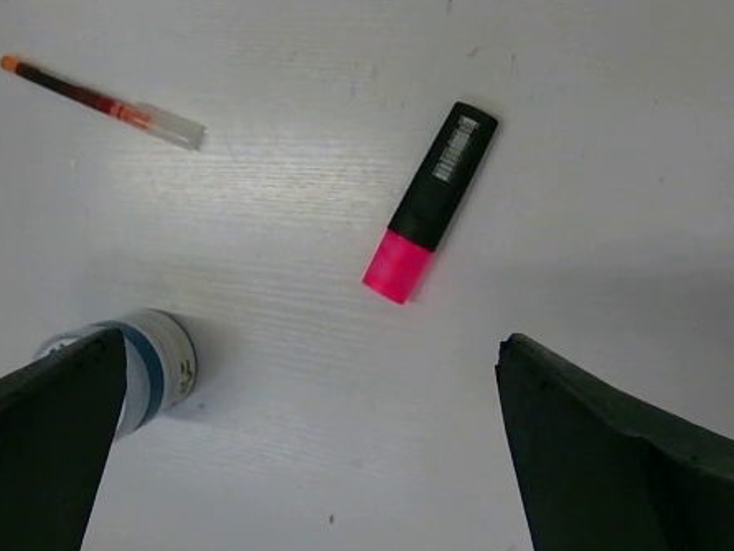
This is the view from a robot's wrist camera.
Pixel <256, 470> vs pixel <18, 523>: is the first one farther from the camera? Yes or no? Yes.
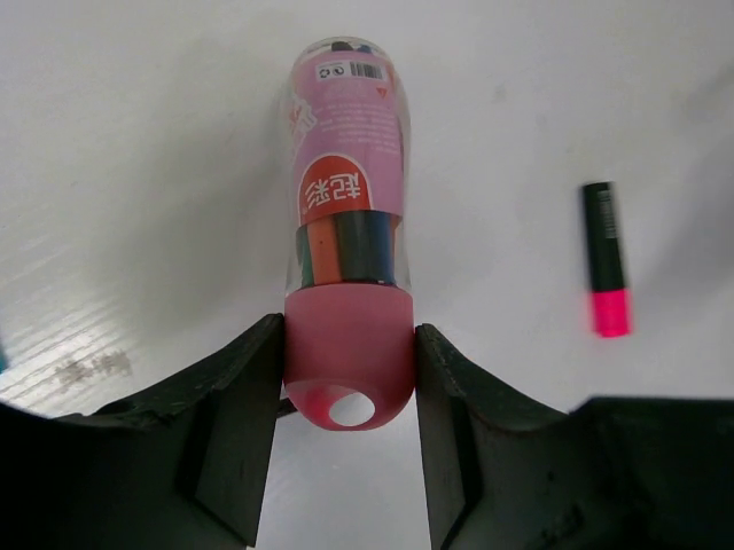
Pixel <434, 472> vs pixel <587, 334>: is the first one farther from the camera? Yes or no? No.
